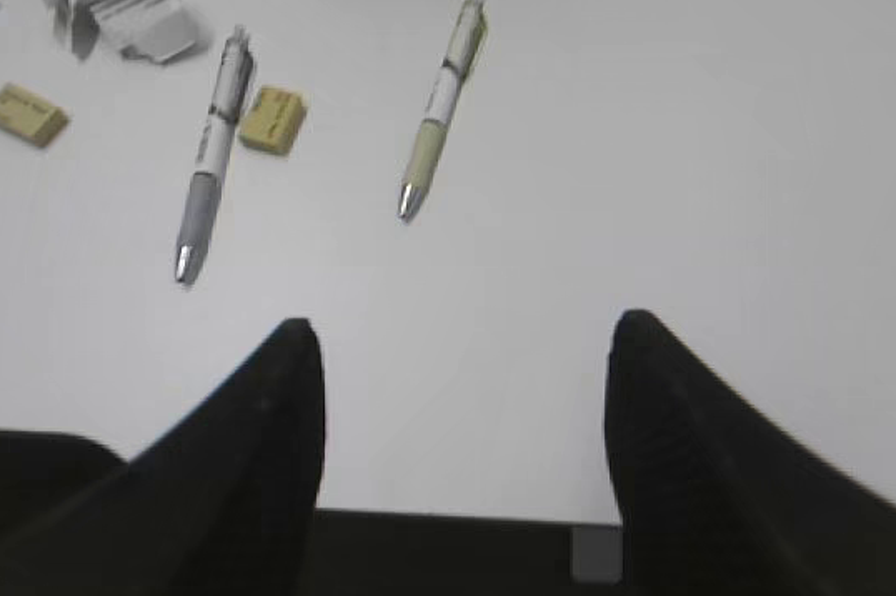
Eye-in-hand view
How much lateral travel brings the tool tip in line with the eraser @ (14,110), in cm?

Left by 21.3 centimetres.

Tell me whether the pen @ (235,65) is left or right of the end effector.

Left.

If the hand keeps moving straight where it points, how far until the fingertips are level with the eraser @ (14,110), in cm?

Around 28.5 centimetres.

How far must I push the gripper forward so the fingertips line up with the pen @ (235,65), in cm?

Around 31.0 centimetres.

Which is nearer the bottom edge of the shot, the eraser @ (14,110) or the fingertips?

The fingertips.

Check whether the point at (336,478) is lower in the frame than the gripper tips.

Yes.

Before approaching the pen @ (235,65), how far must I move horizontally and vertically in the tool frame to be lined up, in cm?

Left by 11.3 centimetres and down by 3.2 centimetres.

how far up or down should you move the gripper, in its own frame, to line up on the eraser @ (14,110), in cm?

Down by 4.7 centimetres.

